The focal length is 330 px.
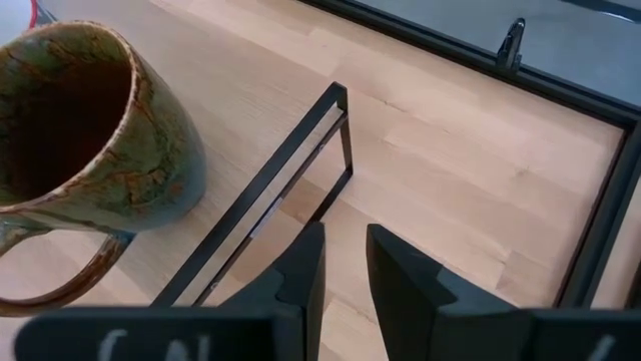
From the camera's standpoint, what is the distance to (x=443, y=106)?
1.360 feet

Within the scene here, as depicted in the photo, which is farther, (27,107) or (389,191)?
(389,191)

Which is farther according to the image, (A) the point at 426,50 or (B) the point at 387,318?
(A) the point at 426,50

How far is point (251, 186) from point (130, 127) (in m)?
0.08

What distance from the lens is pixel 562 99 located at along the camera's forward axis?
0.40 m

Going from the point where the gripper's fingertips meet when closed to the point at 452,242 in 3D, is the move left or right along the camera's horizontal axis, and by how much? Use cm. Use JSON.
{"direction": "right", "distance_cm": 13.6}

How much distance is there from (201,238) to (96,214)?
0.09 meters

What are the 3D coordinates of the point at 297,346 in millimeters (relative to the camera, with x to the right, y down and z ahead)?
(-4, 28, 54)

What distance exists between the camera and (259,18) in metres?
0.50

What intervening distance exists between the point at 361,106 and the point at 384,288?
0.36 meters

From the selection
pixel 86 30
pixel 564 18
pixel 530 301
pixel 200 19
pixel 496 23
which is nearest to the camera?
pixel 86 30

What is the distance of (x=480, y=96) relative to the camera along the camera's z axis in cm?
41.3

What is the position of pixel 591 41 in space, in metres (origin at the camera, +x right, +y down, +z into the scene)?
(1.129, -0.571, 1.335)

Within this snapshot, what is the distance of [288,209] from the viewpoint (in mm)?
388

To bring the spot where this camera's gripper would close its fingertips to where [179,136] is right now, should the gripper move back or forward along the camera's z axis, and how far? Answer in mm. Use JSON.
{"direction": "forward", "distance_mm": 75}

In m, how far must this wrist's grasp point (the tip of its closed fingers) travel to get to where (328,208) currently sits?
0.28

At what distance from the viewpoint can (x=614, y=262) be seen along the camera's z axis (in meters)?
0.33

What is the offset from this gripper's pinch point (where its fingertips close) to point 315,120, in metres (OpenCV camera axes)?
(-0.013, -0.058, 0.112)

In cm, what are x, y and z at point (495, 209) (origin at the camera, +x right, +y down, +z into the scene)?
(19.9, 3.3, 36.4)

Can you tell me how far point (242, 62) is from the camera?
0.29 metres

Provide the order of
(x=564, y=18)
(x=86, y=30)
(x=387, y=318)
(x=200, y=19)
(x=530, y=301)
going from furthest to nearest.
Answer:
(x=564, y=18), (x=200, y=19), (x=530, y=301), (x=86, y=30), (x=387, y=318)

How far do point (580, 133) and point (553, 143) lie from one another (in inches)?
1.38

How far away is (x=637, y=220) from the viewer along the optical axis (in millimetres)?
342

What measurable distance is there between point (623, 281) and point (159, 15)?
53.7cm

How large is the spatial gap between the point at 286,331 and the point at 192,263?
17.3cm

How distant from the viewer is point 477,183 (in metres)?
0.38
